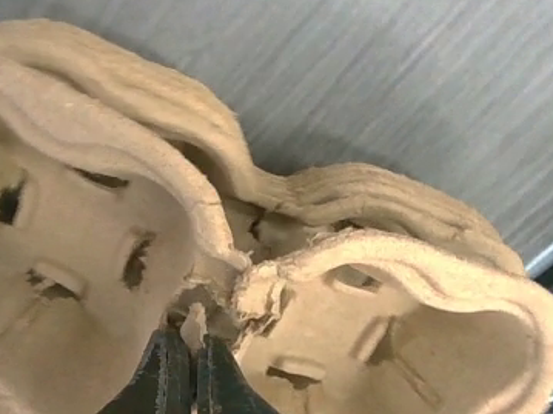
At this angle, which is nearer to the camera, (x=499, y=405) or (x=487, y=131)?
(x=499, y=405)

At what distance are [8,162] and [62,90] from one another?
4.3 centimetres

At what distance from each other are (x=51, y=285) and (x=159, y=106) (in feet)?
0.234

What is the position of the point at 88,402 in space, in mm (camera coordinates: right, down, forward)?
(-55, 58, 169)

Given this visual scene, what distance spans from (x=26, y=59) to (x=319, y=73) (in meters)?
0.112

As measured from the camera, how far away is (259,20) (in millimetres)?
220

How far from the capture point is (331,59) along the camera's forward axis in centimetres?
23.1

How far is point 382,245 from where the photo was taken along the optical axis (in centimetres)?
15.1

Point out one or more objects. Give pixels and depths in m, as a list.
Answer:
- pulp carrier (3,231): 0.180 m

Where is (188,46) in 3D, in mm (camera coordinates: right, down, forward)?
(-32, -56, 219)

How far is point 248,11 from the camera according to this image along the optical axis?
0.218 m

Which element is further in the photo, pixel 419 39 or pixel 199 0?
pixel 419 39

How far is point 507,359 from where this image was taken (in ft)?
0.578

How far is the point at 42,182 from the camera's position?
176 mm

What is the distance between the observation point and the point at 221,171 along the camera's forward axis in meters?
0.177

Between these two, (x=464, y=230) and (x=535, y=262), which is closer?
(x=464, y=230)

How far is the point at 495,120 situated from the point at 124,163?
0.168m

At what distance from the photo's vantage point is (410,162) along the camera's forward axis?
25.8 cm
